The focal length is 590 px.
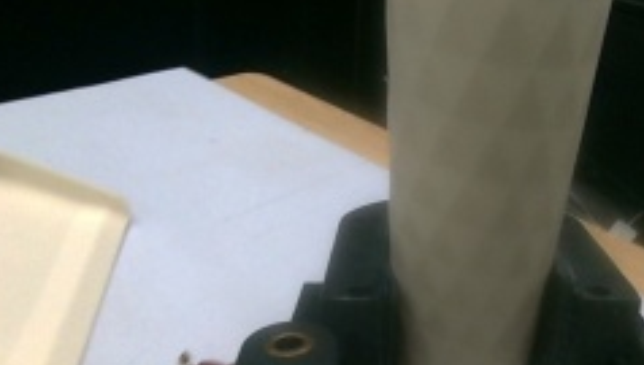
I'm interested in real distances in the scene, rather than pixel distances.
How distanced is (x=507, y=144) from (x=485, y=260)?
0.054 feet

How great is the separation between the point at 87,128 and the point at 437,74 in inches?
20.44

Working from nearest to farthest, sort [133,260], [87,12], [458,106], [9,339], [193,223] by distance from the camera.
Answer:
[458,106], [9,339], [133,260], [193,223], [87,12]

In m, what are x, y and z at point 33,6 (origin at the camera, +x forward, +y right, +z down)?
(1.195, -0.520, -0.318)

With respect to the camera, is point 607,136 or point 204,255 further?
point 607,136

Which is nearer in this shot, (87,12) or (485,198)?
(485,198)

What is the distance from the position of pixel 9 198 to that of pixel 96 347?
0.13m

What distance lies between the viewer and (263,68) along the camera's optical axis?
5.512 ft

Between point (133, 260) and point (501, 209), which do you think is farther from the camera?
point (133, 260)

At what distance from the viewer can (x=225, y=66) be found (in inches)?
62.32

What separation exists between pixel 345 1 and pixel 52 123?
1.19 m

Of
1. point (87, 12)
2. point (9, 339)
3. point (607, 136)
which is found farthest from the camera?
point (607, 136)

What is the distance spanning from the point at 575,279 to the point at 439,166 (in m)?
0.03

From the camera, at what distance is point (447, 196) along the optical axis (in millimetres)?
70

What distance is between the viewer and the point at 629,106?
5.581ft

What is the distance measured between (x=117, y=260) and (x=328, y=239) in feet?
0.44

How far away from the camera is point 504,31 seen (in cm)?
5.9

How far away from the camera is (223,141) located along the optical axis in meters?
0.54

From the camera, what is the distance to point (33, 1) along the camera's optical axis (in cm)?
119.1

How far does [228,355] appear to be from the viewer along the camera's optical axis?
1.025 feet

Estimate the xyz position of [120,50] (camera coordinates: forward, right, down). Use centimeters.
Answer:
(135.5, -42.1, -27.8)

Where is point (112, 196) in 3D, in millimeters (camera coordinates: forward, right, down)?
(418, -138, 10)

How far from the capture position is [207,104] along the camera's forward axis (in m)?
0.60
